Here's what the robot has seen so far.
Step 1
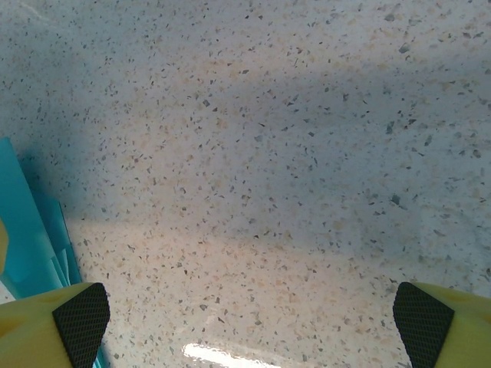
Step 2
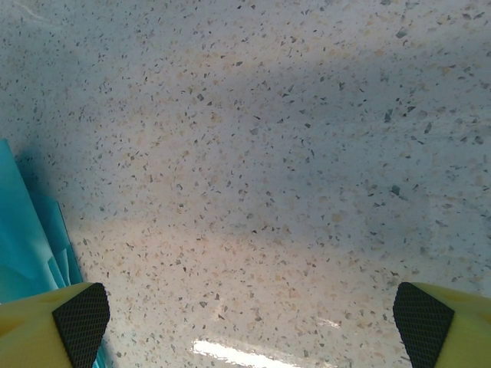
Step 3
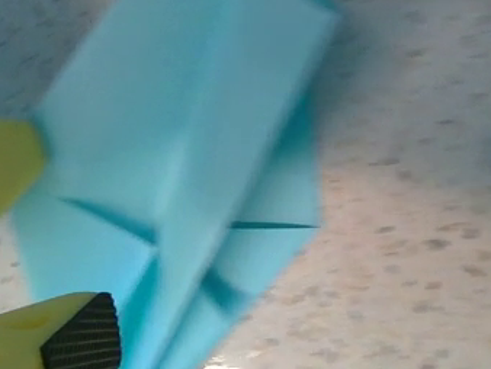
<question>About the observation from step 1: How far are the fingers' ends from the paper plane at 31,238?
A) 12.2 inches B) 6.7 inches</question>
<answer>B) 6.7 inches</answer>
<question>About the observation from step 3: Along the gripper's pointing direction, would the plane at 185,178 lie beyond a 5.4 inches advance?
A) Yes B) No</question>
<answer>B) No</answer>
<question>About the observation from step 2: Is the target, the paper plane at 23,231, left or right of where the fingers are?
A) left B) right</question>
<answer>A) left</answer>
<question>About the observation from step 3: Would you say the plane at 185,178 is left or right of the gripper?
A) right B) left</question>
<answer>B) left</answer>
